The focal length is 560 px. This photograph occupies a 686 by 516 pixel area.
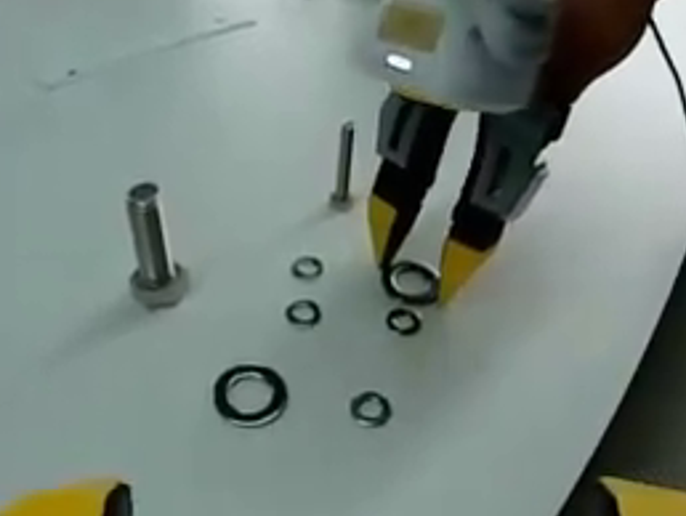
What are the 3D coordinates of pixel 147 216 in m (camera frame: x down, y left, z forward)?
(-0.020, 0.095, 0.263)

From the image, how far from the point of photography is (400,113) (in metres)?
0.277

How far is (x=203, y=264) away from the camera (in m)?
0.324

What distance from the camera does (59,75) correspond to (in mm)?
531

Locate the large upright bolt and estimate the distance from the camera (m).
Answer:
[150, 243], 0.274 m

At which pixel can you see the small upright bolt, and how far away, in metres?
(344, 163), 0.359 metres

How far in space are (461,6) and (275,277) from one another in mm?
193

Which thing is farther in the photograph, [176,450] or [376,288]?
[376,288]

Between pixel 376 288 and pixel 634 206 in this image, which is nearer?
pixel 376 288

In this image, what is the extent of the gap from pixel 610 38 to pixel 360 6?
634mm

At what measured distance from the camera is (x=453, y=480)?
0.230 m

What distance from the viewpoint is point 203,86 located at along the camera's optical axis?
51.7cm

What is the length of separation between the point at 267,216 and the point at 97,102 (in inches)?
9.76

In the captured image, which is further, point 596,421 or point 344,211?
point 344,211

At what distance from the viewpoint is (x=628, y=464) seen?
24.8 centimetres

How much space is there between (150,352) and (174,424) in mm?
45

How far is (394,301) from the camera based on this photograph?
0.314m

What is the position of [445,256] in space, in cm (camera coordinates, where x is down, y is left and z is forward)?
(-0.1, -5.3, 28.7)

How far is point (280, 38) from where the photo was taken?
63.9 centimetres
